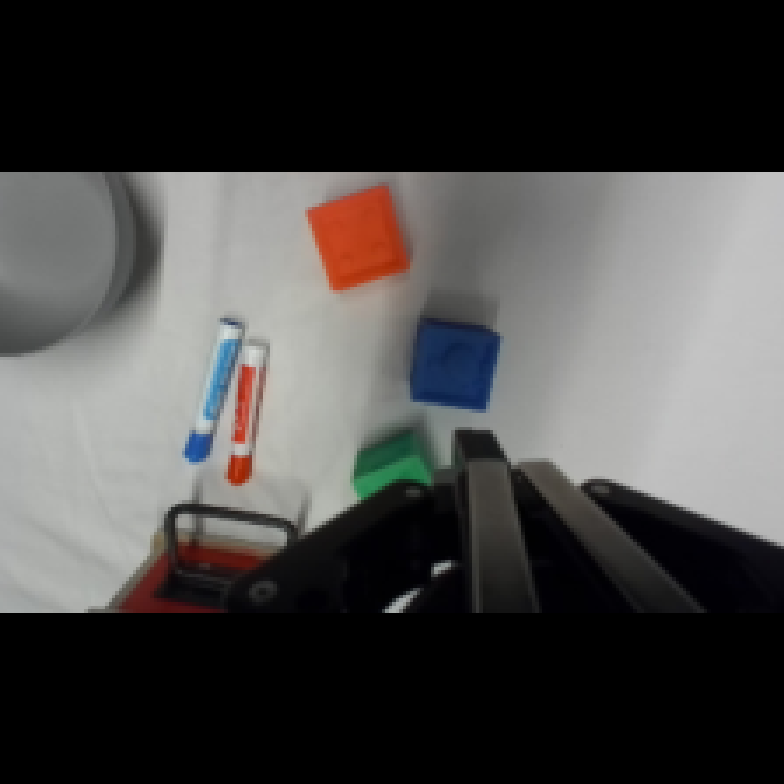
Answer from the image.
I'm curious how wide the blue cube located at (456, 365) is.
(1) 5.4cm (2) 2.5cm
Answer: (1)
